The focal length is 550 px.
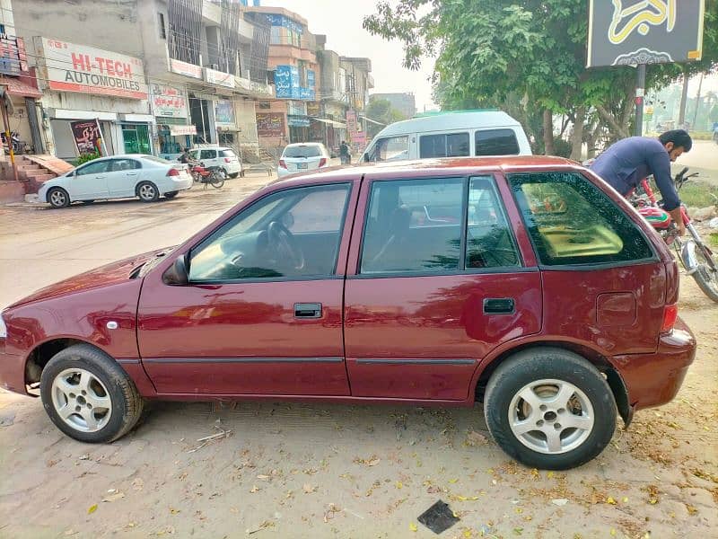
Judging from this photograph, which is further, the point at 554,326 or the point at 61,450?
the point at 61,450

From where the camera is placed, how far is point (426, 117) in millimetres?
9734

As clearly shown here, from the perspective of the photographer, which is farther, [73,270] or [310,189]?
[73,270]

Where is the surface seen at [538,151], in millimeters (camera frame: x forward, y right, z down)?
(22078, 7240, -4749)

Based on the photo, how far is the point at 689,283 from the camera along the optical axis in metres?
6.16

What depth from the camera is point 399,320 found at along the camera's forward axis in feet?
9.22

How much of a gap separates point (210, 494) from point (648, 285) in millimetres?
2431

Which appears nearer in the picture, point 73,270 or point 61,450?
point 61,450

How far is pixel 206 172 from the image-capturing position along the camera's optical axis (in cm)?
2186

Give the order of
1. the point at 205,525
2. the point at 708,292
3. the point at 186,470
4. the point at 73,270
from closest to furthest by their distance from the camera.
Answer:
the point at 205,525, the point at 186,470, the point at 708,292, the point at 73,270

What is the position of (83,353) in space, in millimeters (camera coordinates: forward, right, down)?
(3164, -1586, 484)

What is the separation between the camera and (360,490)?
2795 millimetres

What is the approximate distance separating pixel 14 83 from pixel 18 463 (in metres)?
20.7

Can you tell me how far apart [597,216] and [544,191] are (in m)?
0.30

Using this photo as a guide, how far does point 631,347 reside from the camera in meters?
2.71

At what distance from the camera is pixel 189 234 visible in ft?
34.5

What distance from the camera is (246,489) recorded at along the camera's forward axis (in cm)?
284

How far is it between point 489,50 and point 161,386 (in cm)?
1039

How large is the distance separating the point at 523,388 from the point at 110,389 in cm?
231

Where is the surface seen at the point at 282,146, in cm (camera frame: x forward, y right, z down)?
(4762, -666, -1063)

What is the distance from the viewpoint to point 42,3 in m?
28.4

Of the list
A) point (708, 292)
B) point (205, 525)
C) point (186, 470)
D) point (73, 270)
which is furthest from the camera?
point (73, 270)

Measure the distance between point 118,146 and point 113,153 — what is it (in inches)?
15.3
